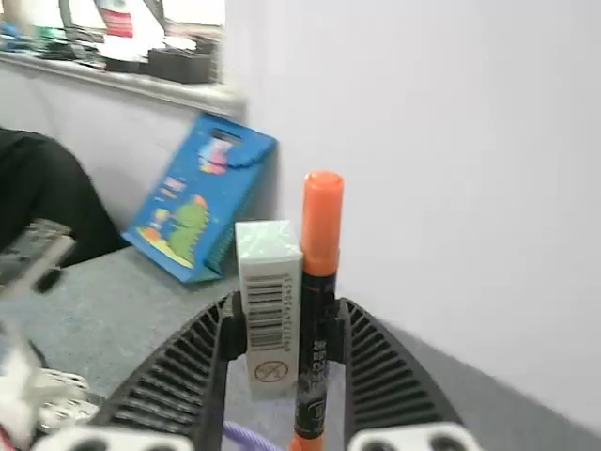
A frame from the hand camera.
Depth reading at the orange marker at pixel (318, 255)? Use meters. Answer: 0.112
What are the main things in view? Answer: In view are an orange and black marker, a small white box with a barcode, a blue item with cartoon pictures, a windowsill with clutter, a dark object at the left, and the gripper's black ribbed fingers.
How far is the point at (152, 321) from me, looking through this camera? Use meters. Answer: 0.582
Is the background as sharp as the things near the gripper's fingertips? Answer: No, the background is blurrier than the things near the fingertips.
I'm wondering how far the orange marker at pixel (318, 255) is from the point at (152, 321). Use meters. Answer: 0.532
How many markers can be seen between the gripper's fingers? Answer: There is one marker between the gripper's fingers.
